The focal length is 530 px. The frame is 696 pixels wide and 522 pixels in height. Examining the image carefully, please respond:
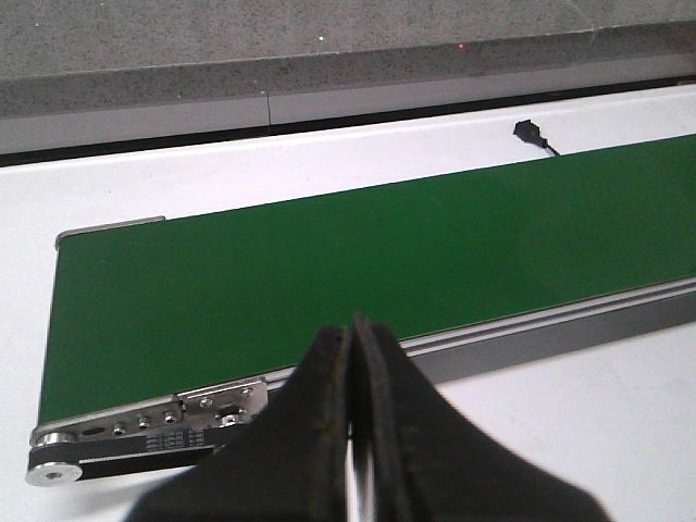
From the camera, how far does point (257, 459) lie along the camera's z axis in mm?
66

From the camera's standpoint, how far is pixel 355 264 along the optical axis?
0.39m

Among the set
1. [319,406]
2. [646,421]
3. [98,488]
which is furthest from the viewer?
[646,421]

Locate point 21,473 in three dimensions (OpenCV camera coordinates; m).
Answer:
(-0.213, 0.154, 0.349)

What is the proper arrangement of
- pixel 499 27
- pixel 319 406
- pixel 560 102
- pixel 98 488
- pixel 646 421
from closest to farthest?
pixel 319 406 < pixel 98 488 < pixel 646 421 < pixel 499 27 < pixel 560 102

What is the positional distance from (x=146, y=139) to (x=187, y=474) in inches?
22.41

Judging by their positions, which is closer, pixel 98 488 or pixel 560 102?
pixel 98 488

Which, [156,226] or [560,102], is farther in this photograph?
[560,102]

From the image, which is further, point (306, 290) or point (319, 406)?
point (306, 290)

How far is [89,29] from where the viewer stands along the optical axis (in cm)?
55.9

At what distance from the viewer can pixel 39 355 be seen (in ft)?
1.34

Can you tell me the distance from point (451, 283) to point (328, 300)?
0.09 metres

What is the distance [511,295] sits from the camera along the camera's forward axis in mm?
372

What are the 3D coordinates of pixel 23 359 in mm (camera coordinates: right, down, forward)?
(-246, 92, 406)

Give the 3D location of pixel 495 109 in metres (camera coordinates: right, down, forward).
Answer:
(0.180, -0.157, 0.657)

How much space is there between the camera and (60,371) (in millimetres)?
322

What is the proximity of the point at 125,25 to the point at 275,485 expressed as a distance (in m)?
0.61

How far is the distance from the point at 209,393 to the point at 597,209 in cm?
32.8

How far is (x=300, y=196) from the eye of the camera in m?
0.54

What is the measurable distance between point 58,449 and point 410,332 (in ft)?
0.70

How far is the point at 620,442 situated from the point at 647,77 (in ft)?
1.64

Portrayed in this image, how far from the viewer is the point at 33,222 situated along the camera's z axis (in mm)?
502

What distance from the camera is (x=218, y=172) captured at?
0.56m
